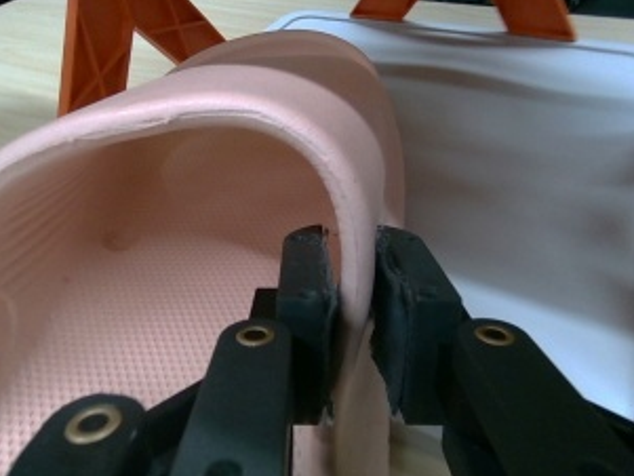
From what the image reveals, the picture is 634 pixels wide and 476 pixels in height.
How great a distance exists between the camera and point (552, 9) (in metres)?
0.266

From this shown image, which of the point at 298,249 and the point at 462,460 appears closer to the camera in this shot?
the point at 462,460

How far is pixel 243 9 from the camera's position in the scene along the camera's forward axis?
38.6 cm

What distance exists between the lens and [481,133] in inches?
8.54

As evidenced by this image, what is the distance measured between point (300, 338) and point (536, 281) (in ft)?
0.368

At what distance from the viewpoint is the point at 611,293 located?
14.7cm

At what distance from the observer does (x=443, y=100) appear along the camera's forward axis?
0.241 meters

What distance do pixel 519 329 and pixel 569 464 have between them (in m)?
0.024

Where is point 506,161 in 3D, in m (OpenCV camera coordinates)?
(0.083, -0.034, 0.201)

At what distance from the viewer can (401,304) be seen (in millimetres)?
73

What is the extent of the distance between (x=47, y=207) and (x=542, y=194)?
0.564 ft

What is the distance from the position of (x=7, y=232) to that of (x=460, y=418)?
0.308 feet

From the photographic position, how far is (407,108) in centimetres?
23.7

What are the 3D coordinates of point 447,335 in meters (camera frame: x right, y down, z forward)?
(0.020, 0.015, 0.070)

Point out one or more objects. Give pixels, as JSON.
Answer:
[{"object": "slipper", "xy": [125, 258]}]

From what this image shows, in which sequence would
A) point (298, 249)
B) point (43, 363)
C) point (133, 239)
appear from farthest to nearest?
point (133, 239), point (43, 363), point (298, 249)

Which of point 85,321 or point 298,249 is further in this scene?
point 85,321

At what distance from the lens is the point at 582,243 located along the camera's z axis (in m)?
0.163
